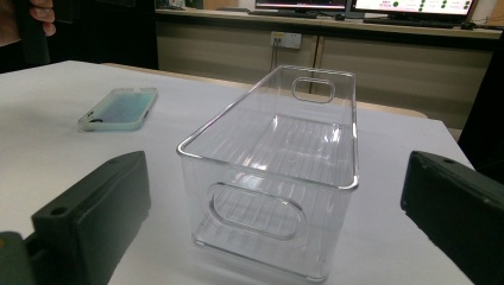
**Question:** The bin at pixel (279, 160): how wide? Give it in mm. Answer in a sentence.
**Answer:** The breadth of the bin at pixel (279, 160) is about 101mm.

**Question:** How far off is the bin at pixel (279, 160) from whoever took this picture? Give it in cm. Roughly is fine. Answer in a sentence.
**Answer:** The z-distance from the camera to the bin at pixel (279, 160) is 28cm.

